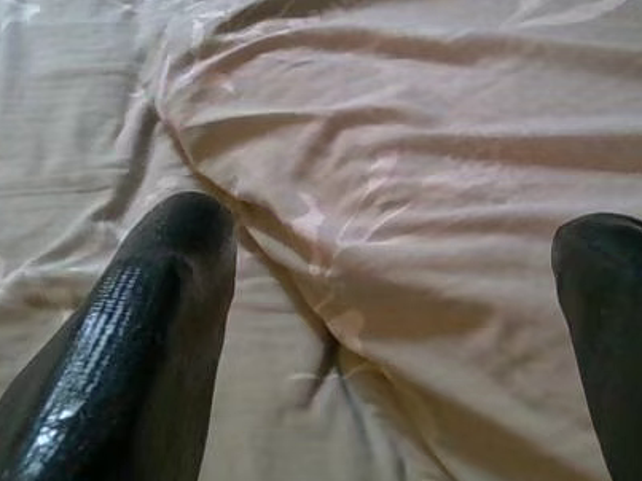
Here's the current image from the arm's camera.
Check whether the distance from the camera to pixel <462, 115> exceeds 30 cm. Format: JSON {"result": true}
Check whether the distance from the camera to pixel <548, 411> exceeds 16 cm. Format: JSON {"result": true}
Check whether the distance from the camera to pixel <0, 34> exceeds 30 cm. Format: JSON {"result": true}
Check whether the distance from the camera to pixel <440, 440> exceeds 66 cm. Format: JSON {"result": false}
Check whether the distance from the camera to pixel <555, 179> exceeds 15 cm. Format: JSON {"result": true}
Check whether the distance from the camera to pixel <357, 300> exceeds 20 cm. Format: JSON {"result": true}
